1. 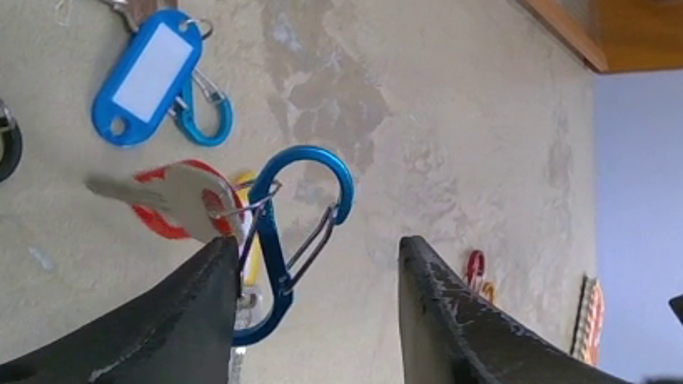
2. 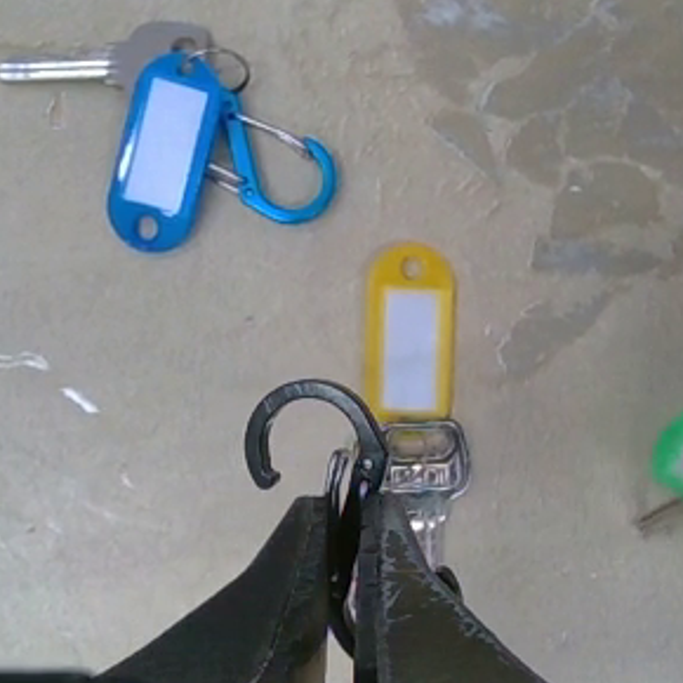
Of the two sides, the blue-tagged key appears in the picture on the left.
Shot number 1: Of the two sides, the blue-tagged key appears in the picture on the left.
